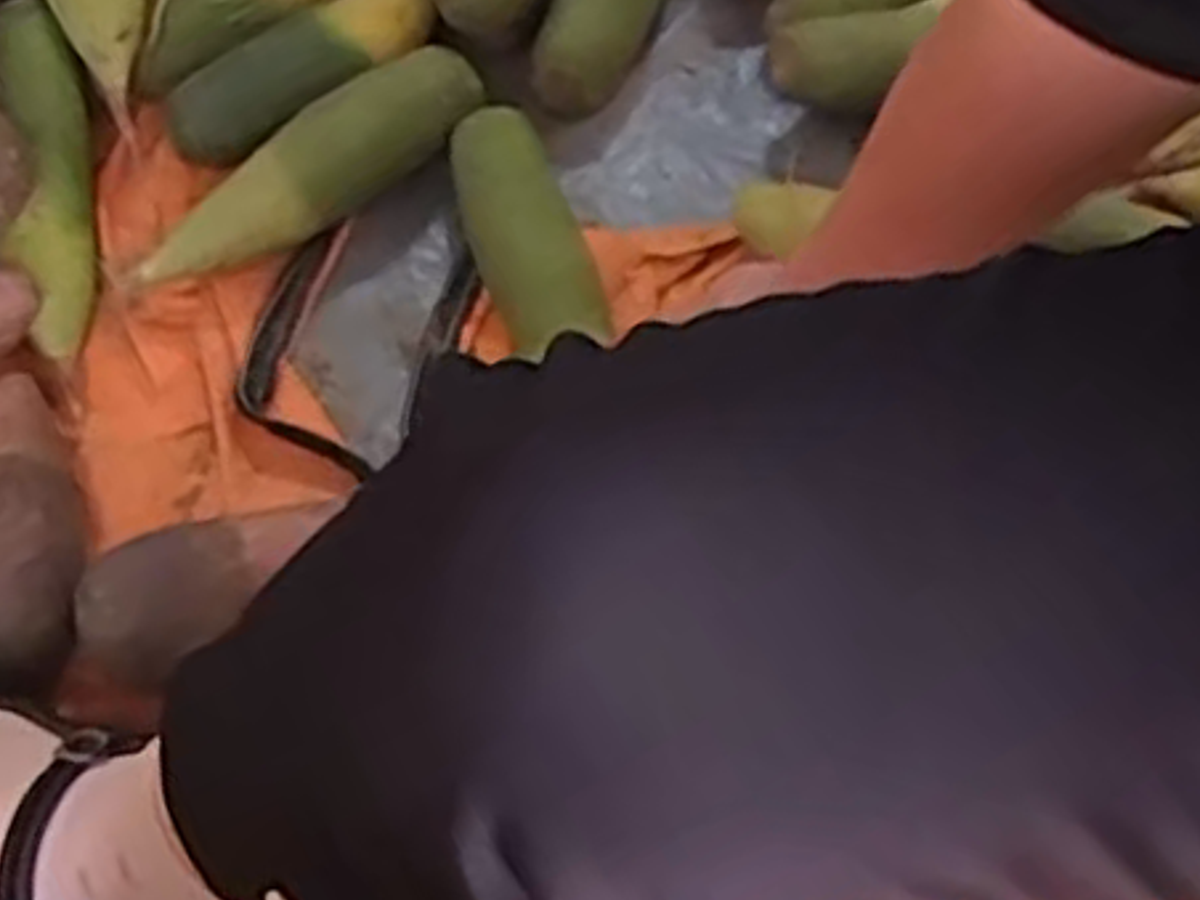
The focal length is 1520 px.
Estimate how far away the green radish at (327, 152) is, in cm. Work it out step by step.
Endpoints: (137, 290), (460, 54)
Physical size ≈ 21.3 cm
Apparent size = sqrt((460 - 137)^2 + (290 - 54)^2) = 400 px
Distance = focal length * physical size / apparent size = 1520 * 21.3 / 400 = 80.9 cm
